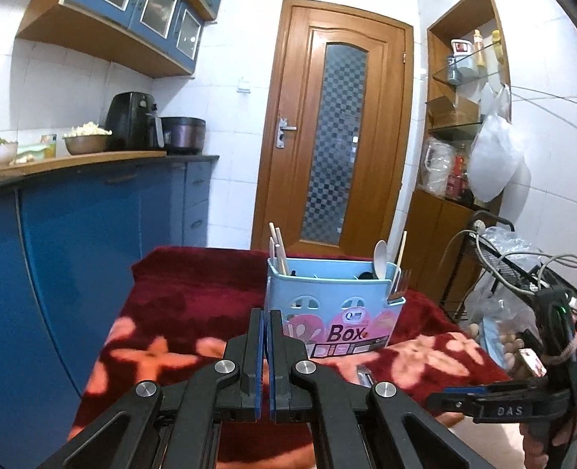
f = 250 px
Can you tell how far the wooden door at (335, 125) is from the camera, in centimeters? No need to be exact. 139cm
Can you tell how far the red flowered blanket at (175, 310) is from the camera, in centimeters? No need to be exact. 33cm
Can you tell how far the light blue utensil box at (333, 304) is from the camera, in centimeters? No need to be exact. 28cm
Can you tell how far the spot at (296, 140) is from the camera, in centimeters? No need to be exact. 142cm
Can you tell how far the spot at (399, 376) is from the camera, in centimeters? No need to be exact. 27cm
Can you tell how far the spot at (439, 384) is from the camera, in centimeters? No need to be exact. 25cm
